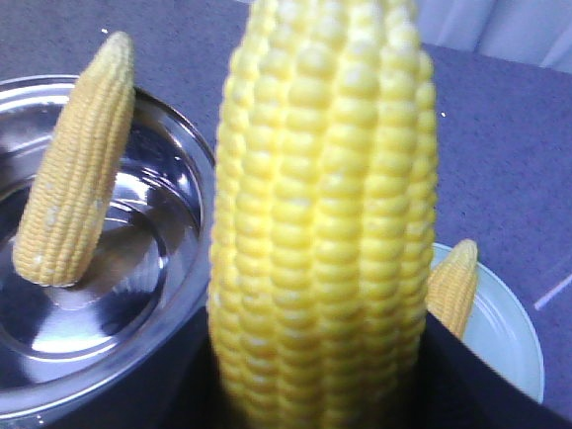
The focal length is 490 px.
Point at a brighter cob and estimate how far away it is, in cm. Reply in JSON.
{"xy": [321, 251], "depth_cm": 8.3}
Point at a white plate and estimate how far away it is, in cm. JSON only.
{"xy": [499, 335], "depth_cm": 42.3}
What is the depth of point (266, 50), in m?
0.083
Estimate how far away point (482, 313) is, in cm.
43.2
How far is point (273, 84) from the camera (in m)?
0.082
